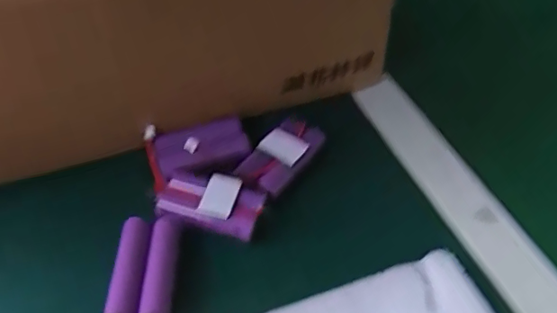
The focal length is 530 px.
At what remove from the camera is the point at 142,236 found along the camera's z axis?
324 mm

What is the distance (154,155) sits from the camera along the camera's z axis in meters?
0.379

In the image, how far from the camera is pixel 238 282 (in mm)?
331

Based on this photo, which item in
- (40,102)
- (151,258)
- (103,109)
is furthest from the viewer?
(103,109)

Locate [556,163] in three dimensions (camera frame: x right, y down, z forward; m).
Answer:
(0.242, 0.006, 0.464)

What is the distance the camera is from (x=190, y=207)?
344 mm

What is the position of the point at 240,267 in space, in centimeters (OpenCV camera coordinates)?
(-2.4, 7.0, 33.4)

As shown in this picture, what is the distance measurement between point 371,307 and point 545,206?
24.5 cm

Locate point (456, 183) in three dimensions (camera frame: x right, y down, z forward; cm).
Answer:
(13.0, 2.0, 38.9)

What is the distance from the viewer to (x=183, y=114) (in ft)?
1.644

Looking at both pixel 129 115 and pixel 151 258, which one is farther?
pixel 129 115

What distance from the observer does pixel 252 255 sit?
34.0 cm

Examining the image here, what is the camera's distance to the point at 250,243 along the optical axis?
13.49 inches

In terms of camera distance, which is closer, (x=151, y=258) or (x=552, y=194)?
(x=151, y=258)

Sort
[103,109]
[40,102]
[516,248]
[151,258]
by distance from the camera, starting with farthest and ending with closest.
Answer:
[103,109]
[40,102]
[516,248]
[151,258]

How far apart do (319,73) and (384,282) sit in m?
0.171

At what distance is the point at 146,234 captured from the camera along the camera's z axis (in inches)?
12.91

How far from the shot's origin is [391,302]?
30.6cm

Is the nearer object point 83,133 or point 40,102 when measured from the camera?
point 40,102

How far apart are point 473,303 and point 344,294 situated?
0.078m

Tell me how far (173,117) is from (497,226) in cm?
29.2

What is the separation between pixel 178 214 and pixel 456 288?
0.176 metres

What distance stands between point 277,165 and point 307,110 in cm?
6.6
